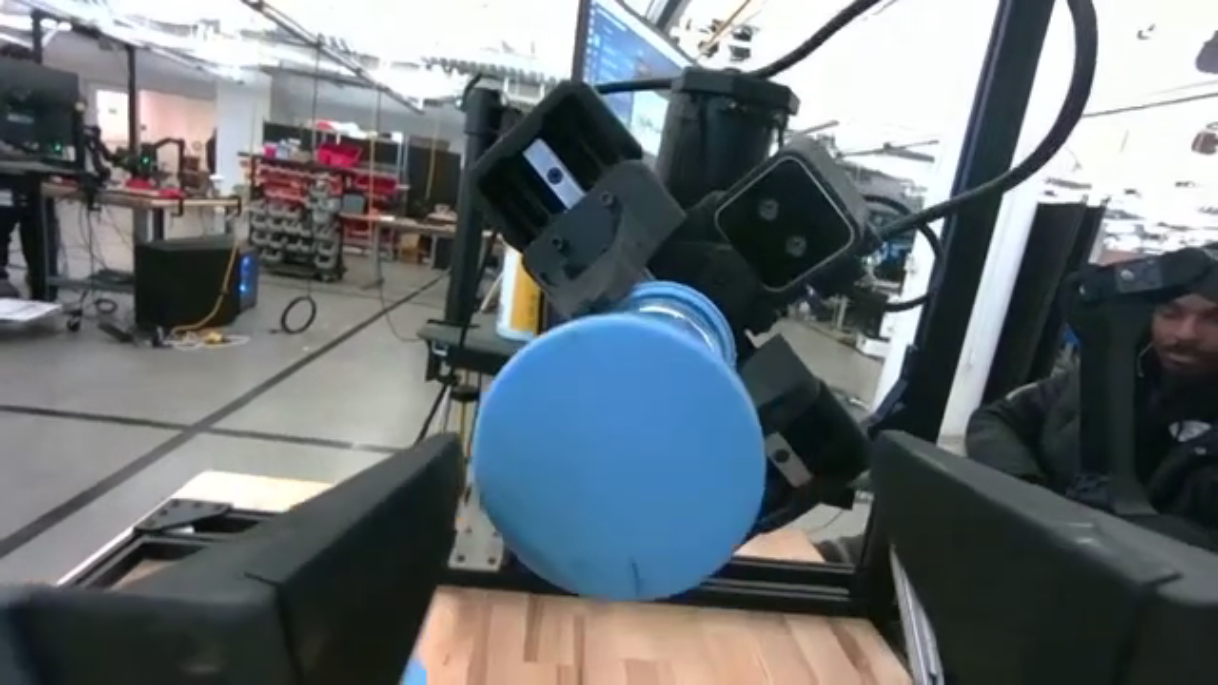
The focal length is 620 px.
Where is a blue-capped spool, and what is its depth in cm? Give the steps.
Position in the image: (619, 457)
Edge pixels: (495, 524), (747, 393)
Span in the image = sqrt((747 - 495)^2 + (524 - 393)^2) = 284 px
True span ≈ 4.5 cm
Distance from the camera = focal length * true span / span in the image = 620 * 4.5 / 284 = 9.8 cm
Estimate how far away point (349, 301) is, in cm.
513.4
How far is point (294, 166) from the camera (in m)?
4.90
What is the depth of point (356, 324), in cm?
462.8
